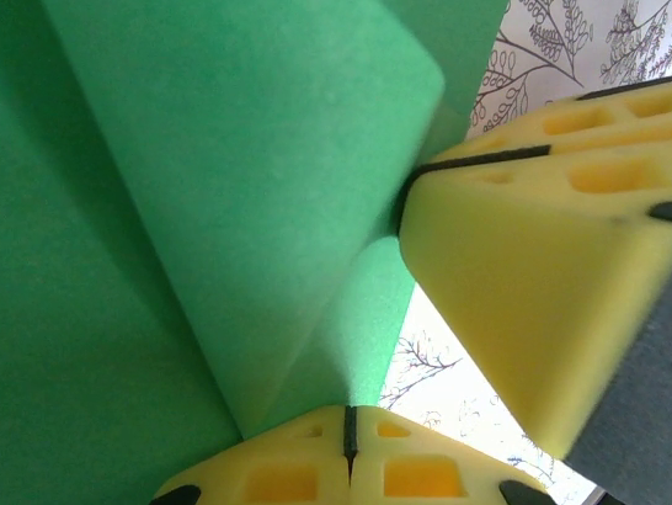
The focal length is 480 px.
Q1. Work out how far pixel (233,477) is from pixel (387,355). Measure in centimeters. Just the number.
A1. 4.0

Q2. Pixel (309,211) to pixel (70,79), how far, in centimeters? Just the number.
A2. 3.3

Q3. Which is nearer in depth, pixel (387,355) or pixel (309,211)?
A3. pixel (309,211)

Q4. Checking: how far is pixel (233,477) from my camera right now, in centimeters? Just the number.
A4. 6.6

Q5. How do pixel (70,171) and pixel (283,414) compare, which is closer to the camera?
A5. pixel (70,171)

